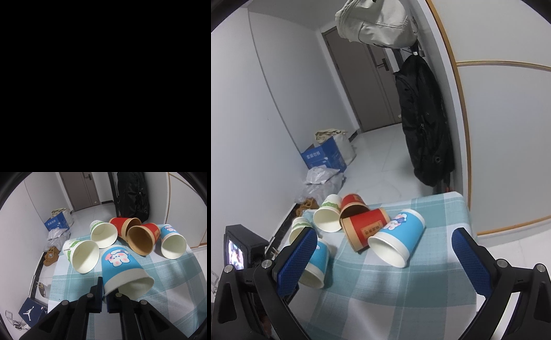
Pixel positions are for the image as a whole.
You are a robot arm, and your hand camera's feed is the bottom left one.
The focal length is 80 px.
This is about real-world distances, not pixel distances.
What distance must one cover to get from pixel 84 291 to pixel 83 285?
1.5 centimetres

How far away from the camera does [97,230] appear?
19.3 centimetres

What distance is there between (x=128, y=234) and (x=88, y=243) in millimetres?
97

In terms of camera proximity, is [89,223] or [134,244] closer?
[134,244]

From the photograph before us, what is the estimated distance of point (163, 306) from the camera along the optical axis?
9.3cm

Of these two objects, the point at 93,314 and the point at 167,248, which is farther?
the point at 167,248

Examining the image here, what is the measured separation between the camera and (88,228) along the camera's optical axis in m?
1.18

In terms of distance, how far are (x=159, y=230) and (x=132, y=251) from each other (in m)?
0.10

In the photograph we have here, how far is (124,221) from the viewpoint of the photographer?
0.18 metres

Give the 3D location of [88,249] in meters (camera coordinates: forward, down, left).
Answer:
(0.175, -0.015, 0.033)

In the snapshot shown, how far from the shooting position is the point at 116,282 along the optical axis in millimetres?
81

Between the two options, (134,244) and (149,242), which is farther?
(134,244)

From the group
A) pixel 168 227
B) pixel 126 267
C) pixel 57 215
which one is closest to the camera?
pixel 126 267

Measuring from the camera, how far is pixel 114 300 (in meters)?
0.07

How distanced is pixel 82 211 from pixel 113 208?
87.5 centimetres

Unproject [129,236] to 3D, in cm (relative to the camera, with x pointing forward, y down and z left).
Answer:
(18.5, -4.9, -6.2)

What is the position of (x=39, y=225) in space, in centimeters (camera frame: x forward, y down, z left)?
(85.1, -47.3, 96.2)

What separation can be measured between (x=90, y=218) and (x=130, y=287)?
1.56m

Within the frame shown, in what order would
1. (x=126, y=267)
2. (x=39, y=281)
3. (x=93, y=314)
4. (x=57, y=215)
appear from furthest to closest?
(x=57, y=215) → (x=39, y=281) → (x=93, y=314) → (x=126, y=267)

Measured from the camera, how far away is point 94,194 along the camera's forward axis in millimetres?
1818

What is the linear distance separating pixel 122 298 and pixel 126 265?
0.134 feet

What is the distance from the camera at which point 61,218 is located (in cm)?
106.0

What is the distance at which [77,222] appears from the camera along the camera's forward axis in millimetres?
1460
